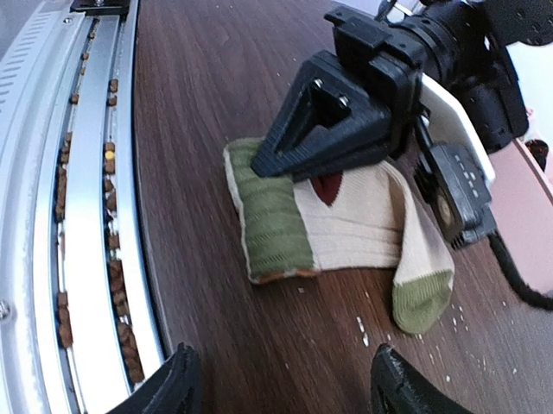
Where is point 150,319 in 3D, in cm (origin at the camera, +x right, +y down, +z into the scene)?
(-6.0, 5.3, 11.9)

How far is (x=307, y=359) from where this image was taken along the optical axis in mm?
135

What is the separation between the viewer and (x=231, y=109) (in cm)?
21.6

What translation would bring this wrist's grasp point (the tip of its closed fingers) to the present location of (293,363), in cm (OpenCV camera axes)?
(0.5, 2.4, 3.9)

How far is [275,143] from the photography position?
16.1 cm

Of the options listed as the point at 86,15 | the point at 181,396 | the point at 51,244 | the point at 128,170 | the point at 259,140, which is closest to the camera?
the point at 181,396

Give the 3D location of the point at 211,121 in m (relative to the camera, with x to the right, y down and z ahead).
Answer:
(-0.050, -0.060, 0.201)

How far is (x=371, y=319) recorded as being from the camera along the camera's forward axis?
6.30 inches

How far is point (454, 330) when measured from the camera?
0.579 feet

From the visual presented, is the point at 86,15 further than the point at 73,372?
Yes

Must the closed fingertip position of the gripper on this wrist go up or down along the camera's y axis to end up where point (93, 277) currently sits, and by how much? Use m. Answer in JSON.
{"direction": "up", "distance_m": 0.020}

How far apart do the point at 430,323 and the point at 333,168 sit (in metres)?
0.12

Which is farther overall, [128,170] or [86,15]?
[86,15]

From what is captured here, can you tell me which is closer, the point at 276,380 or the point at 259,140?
the point at 276,380

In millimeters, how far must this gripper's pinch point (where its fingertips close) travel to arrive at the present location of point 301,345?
50

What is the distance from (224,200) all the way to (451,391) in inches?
7.83

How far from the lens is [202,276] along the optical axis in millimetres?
141

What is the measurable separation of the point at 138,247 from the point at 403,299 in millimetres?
151

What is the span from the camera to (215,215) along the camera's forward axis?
0.532ft

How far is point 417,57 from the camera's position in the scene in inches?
4.85

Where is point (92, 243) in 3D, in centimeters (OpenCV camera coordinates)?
(-9.5, 1.9, 12.6)

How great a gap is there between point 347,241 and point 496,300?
175 millimetres

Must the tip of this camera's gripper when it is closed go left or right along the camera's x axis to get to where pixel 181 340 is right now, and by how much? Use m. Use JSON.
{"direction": "left", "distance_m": 0.048}

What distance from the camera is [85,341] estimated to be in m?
0.10

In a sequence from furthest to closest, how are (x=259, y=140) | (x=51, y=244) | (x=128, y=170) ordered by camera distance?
(x=259, y=140) → (x=128, y=170) → (x=51, y=244)

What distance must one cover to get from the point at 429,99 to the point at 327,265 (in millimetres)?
112

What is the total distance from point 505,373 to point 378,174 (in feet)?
0.69
